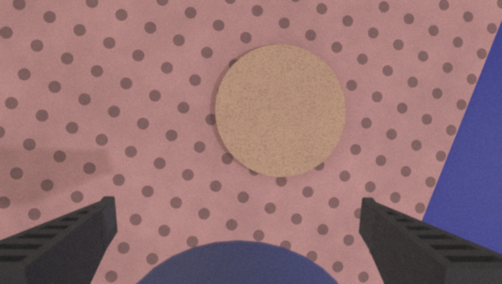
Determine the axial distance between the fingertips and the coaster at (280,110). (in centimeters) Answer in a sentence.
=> Projected onto the approach axis, the distance from the fingertips to the coaster at (280,110) comes to 13.7 cm.
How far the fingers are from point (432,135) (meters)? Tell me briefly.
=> Right now, point (432,135) is 0.210 m from the gripper tips.
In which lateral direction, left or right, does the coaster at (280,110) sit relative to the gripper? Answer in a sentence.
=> Aligning the TCP with the coaster at (280,110) requires a shift to the right.
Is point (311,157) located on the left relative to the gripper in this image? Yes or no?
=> no
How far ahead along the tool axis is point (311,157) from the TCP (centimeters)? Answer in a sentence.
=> Depth-wise, along the approach, point (311,157) lies in front of the fingers by 13.0 cm.
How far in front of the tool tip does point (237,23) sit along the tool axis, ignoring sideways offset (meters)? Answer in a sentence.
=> Moving straight along its axis, the tool tip reaches the level of point (237,23) after 0.155 m.
